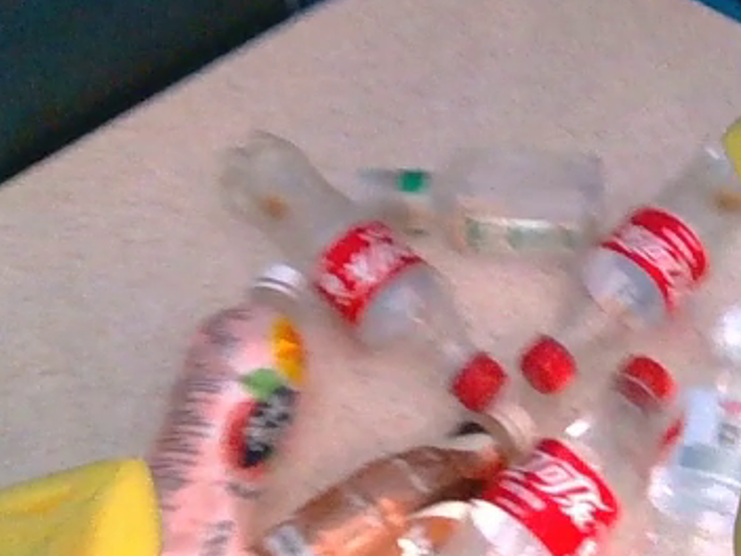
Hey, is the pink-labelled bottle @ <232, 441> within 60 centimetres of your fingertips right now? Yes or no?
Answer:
Yes
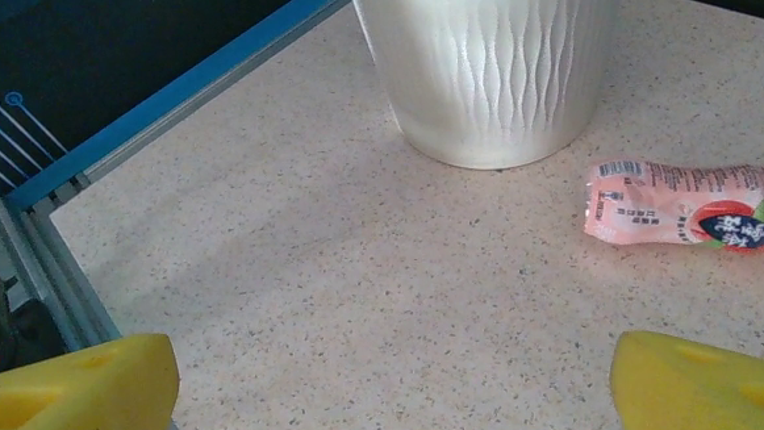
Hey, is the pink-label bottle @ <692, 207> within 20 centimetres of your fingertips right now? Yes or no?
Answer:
No
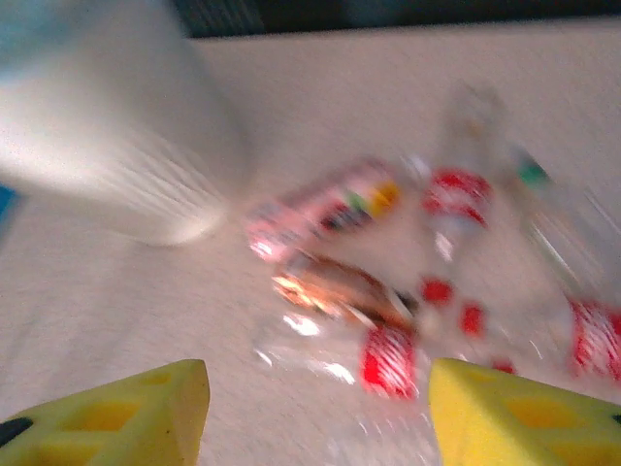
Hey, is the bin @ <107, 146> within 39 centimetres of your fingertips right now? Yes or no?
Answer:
Yes
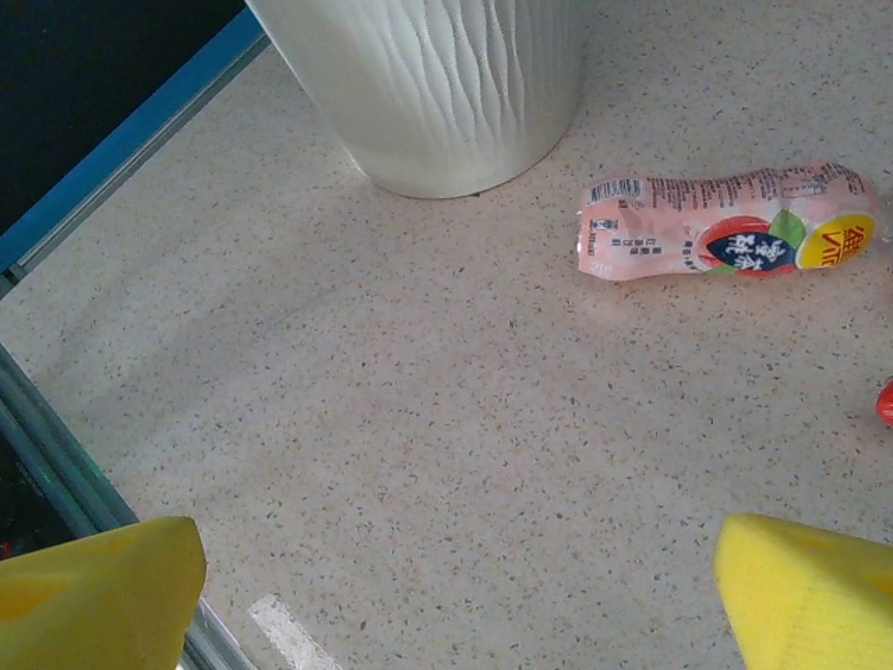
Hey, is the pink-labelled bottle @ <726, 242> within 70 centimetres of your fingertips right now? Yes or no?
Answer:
Yes
